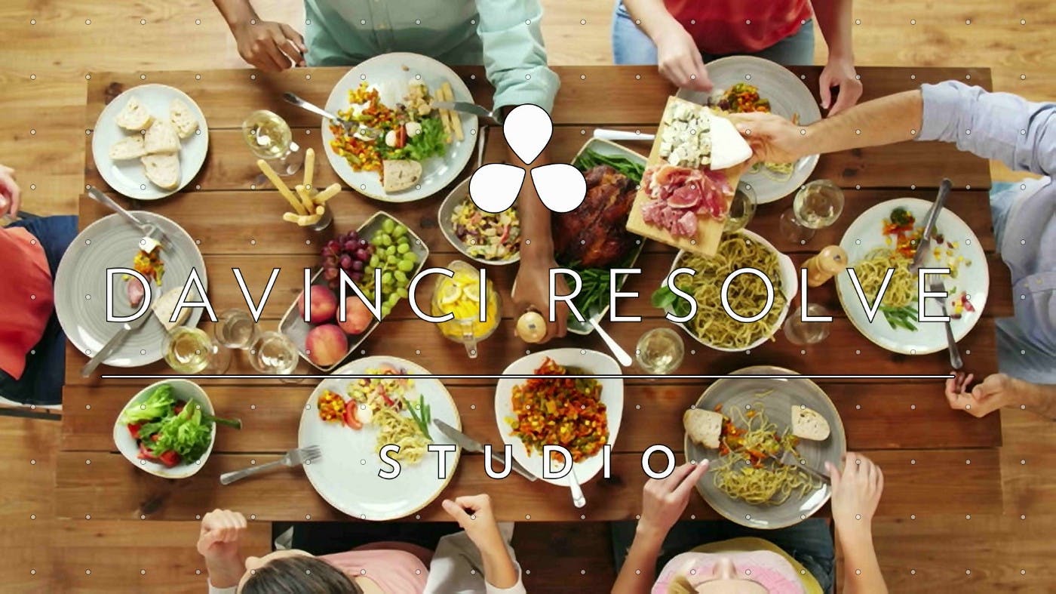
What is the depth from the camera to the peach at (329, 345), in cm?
127.2
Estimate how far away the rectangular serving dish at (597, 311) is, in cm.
133.3
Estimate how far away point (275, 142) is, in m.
1.33
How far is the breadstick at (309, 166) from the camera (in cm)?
128.5
